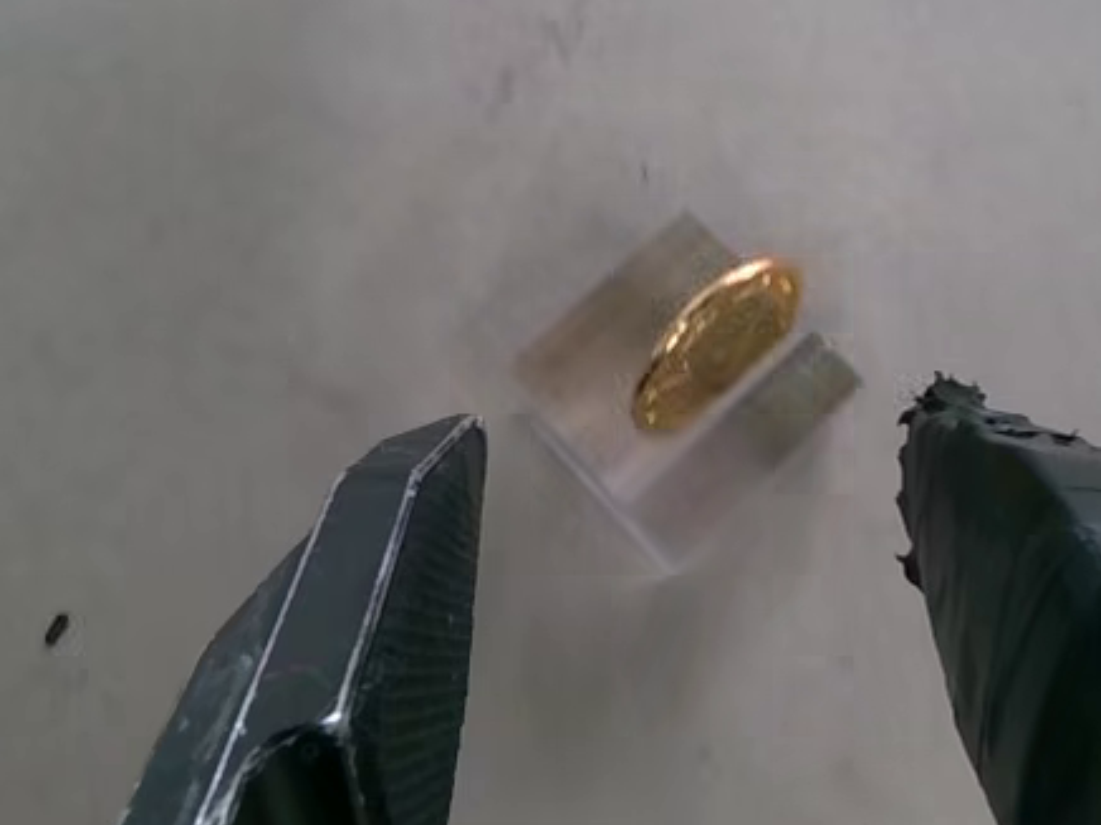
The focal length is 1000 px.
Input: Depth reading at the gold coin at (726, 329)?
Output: 121 mm.
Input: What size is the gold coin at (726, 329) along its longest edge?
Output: 27 mm.
